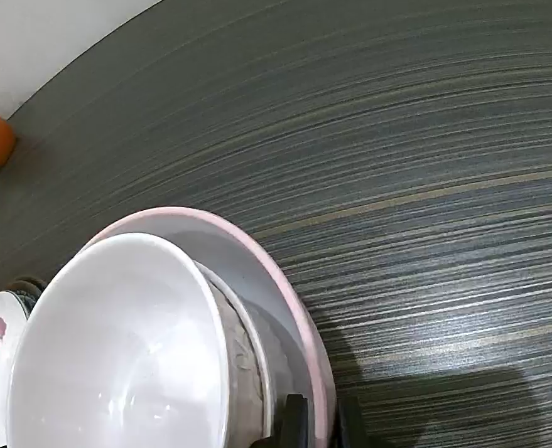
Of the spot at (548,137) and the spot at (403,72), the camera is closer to the spot at (548,137).
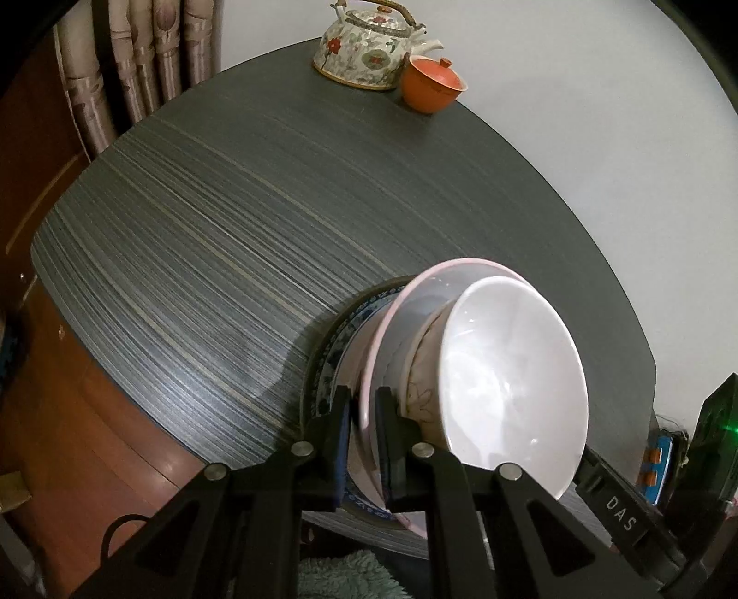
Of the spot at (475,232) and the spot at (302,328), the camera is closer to the spot at (302,328).
